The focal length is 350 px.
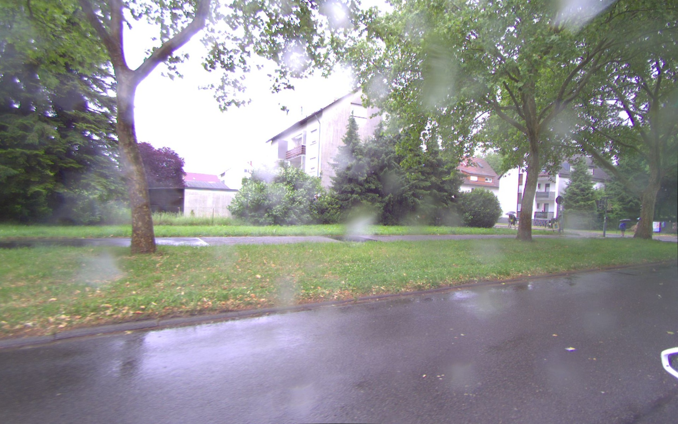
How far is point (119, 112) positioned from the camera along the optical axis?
7374mm

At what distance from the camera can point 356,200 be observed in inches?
1189

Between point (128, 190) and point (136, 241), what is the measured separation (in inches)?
43.6

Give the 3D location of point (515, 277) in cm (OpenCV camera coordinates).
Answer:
(419, 146, 839)

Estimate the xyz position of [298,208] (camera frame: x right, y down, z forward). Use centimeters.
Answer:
(-314, -40, 2552)

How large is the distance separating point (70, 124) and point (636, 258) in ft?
89.8

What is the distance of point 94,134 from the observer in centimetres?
1788

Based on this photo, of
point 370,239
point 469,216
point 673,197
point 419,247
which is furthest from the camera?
point 673,197

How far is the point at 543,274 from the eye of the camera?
29.6ft

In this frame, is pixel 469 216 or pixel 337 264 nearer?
pixel 337 264

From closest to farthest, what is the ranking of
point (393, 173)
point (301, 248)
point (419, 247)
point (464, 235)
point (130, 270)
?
point (130, 270) → point (301, 248) → point (419, 247) → point (464, 235) → point (393, 173)

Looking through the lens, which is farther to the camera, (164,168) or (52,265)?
(164,168)

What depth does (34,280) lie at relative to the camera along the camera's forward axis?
5.52 meters

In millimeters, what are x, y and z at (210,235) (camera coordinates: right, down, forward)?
(-4664, 706, 12369)

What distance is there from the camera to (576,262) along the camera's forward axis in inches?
414

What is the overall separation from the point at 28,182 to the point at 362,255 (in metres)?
17.3

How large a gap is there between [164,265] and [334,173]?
28291mm

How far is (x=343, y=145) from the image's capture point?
99.2ft

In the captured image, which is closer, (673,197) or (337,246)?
(337,246)

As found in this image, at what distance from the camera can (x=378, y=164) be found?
3112 cm

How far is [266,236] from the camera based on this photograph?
1308 centimetres

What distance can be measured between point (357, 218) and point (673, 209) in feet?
172

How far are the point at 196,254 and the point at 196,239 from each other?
8.28ft
